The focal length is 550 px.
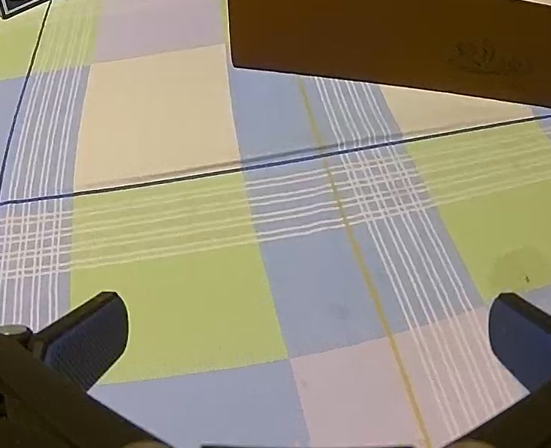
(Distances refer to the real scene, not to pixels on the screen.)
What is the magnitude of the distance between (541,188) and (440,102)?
13.3cm

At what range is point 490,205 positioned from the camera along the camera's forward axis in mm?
443

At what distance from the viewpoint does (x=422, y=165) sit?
47.1cm

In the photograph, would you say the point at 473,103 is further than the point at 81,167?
Yes

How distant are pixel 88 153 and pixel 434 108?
328 mm

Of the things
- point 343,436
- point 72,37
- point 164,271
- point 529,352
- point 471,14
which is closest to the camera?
point 529,352

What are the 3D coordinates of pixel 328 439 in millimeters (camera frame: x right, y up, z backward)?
(31, -137, -331)

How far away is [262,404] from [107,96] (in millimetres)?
338

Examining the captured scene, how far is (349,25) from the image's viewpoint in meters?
0.48

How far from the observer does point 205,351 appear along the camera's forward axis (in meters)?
0.37

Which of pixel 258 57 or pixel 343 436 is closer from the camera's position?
pixel 343 436

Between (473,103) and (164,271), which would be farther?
(473,103)

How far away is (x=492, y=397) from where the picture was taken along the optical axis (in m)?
0.34

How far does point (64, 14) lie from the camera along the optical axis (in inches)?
23.91

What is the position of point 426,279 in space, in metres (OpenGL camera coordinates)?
(0.112, -0.043, -0.402)

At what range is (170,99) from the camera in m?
0.52

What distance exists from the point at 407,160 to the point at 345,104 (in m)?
0.09

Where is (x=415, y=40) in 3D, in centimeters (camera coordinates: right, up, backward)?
(12.9, 16.9, -48.0)

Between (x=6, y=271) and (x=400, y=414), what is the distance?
311 mm

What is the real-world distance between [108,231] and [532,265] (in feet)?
1.11

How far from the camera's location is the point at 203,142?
0.49 metres

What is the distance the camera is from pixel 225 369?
362 mm

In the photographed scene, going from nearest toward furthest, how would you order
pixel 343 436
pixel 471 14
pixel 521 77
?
pixel 343 436 < pixel 471 14 < pixel 521 77
